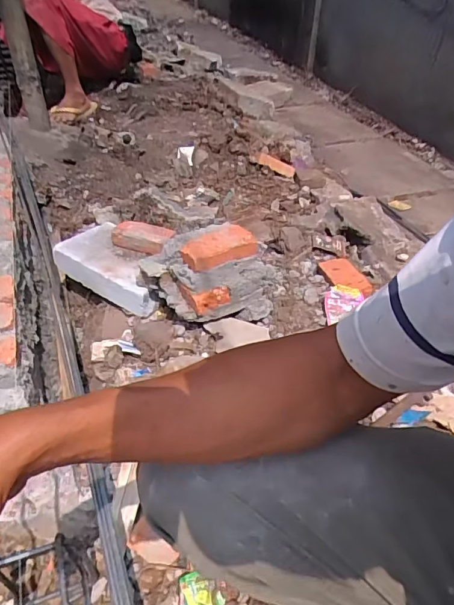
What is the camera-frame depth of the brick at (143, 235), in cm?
117.4
